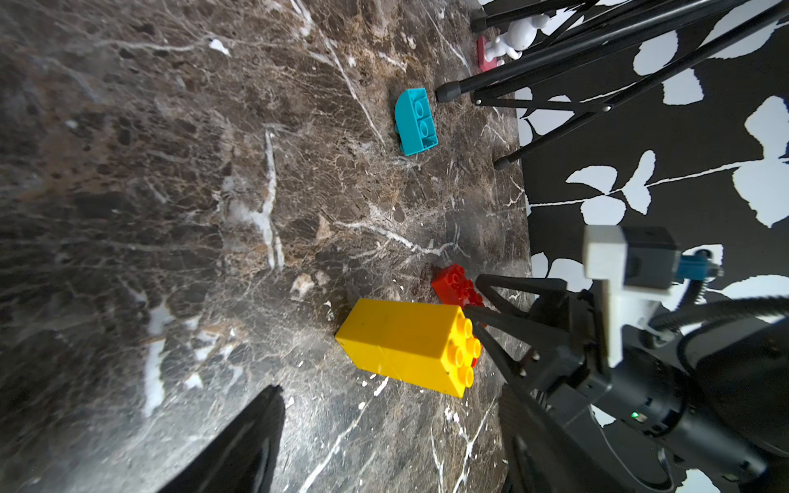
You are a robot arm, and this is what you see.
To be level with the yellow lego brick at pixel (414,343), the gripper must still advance 43 millimetres.
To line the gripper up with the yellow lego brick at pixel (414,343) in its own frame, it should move 14 millimetres to the right and 22 millimetres down.
